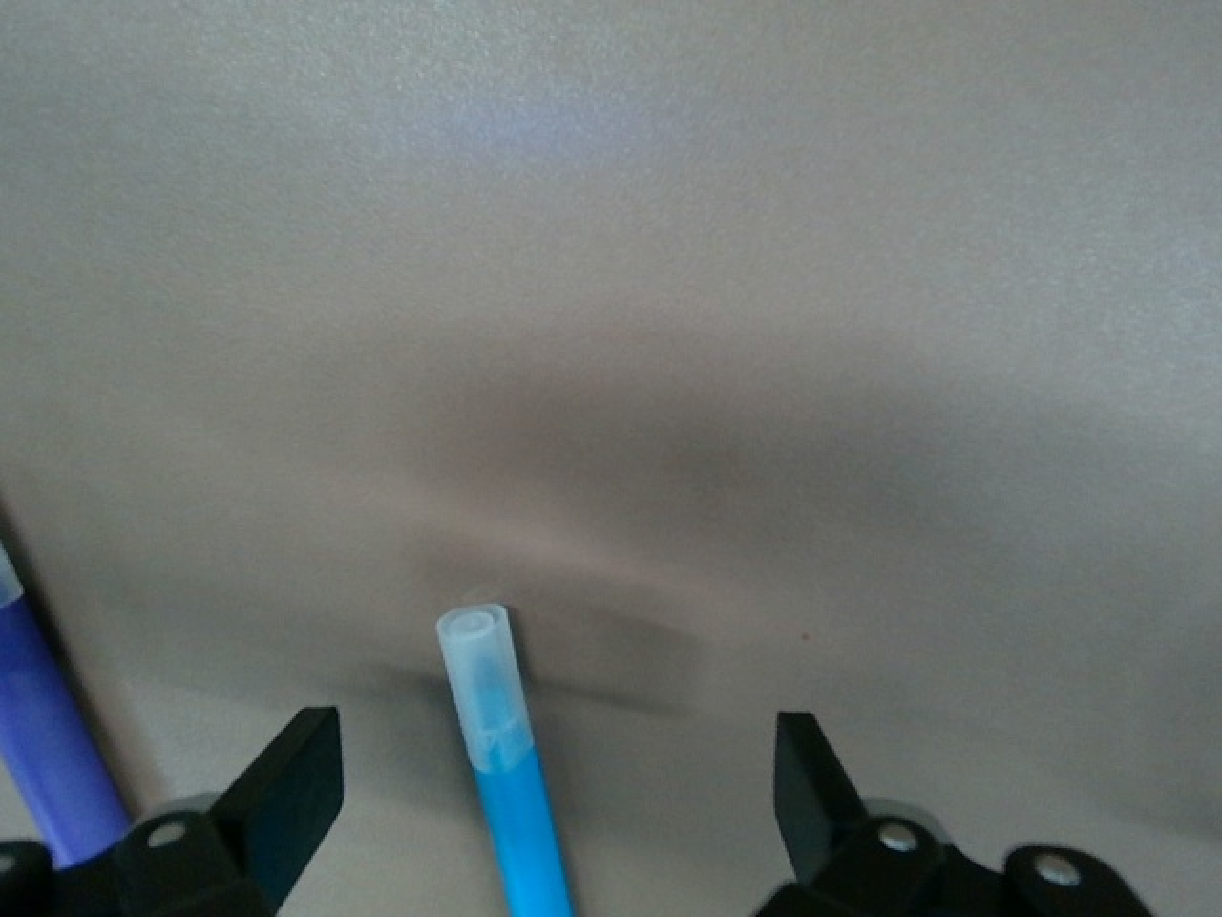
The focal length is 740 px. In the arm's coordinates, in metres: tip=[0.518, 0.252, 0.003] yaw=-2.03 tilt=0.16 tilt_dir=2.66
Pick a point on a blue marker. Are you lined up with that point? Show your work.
Blue marker: at (506, 784)
Where the gripper would land: (569, 702)
Error right in the picture ≈ -0.014 m
Error up in the picture ≈ -0.015 m
Picture right, in the arm's axes = (cos(yaw), sin(yaw)) = (cos(-2.03), sin(-2.03)) = (-0.443, -0.896)
Picture up, in the arm's axes = (-sin(yaw), cos(yaw)) = (0.896, -0.443)
Move = error right × picture right + error up × picture up = -0.014 × (-0.443, -0.896) + (-0.015) × (0.896, -0.443) = (-0.007, 0.019) m
New position = tip + move = (0.518, 0.252) + (-0.007, 0.019) = (0.511, 0.271) m
Length of the move = √((-0.007)² + 0.019²) = 0.02025 m
Lined up (within 0.02 m)? 0.02025 ≥ 0.02, so no
